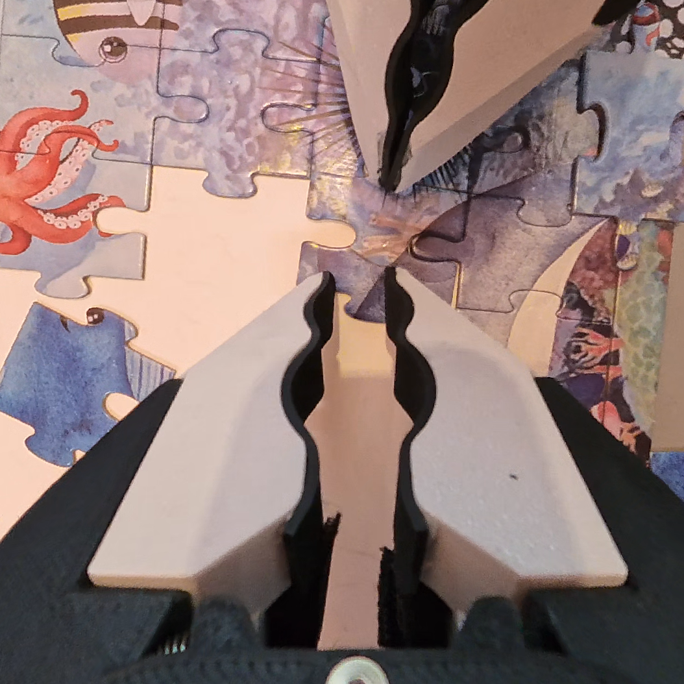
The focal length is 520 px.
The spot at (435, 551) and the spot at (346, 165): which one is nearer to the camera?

spot at (435, 551)

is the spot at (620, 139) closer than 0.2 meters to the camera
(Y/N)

Y.

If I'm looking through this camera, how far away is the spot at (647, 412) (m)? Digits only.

0.154

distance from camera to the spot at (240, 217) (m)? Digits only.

0.156

